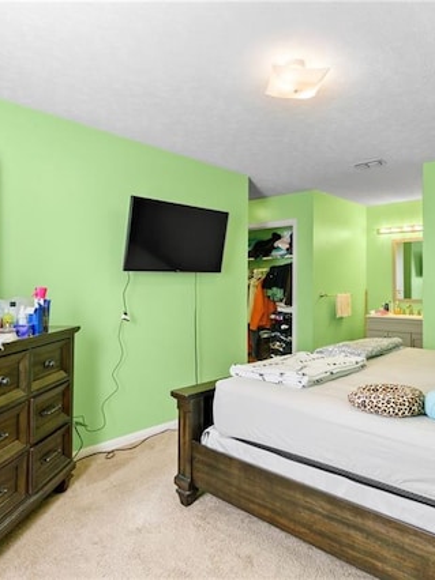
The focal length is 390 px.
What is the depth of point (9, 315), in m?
1.97
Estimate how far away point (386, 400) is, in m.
1.57
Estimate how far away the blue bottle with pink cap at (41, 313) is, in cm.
208.0
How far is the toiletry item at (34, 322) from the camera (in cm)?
199.2
